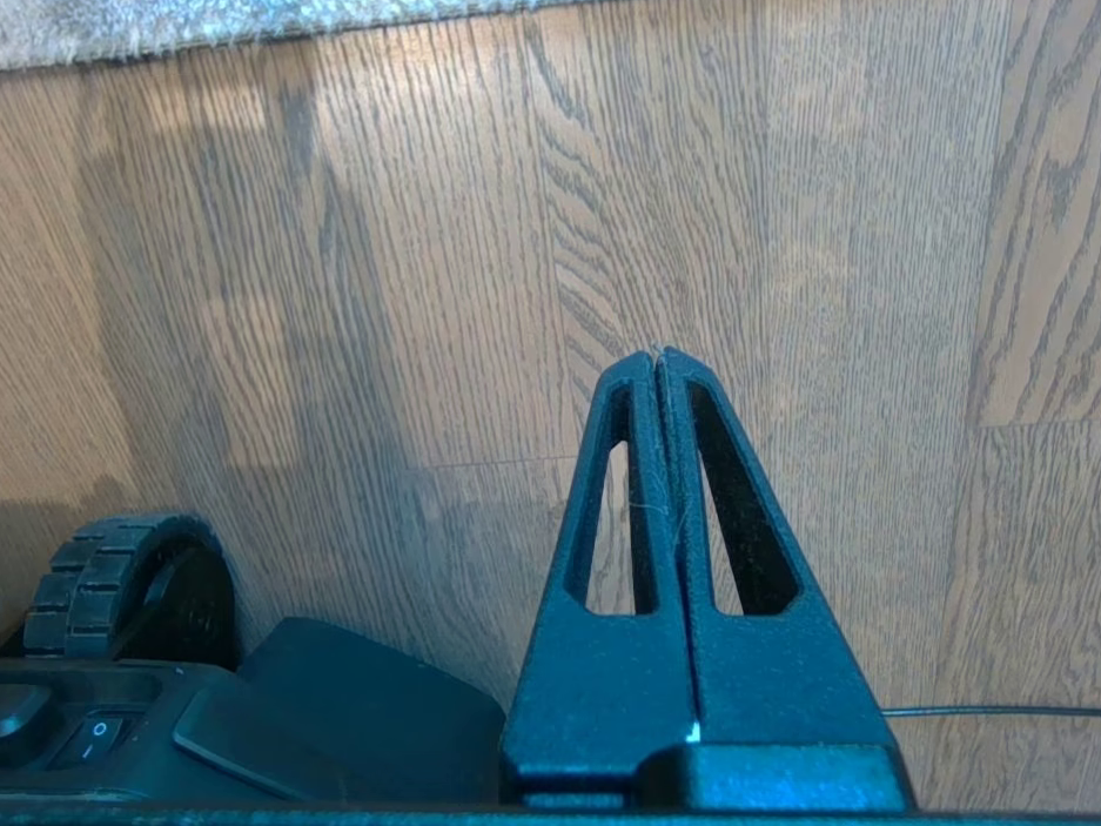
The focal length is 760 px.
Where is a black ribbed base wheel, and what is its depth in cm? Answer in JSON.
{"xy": [135, 600], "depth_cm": 45.2}
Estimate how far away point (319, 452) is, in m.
0.513
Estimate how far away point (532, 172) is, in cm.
42.9
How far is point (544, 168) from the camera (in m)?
0.427
